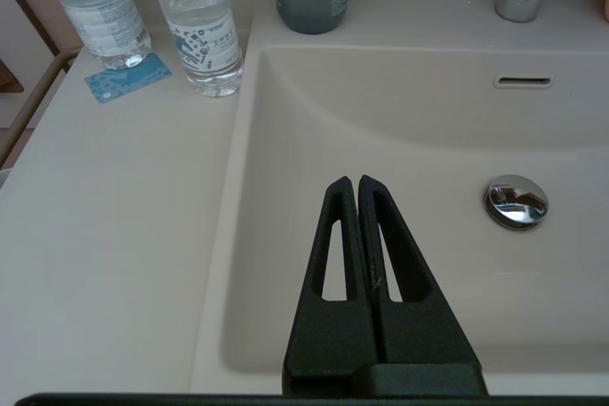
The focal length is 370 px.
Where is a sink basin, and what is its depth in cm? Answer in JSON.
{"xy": [563, 291], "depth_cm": 36.8}
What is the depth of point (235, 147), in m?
0.30
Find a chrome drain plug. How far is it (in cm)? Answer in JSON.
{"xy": [515, 198], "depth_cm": 42.0}
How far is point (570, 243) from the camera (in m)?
0.40
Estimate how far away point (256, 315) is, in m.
0.28
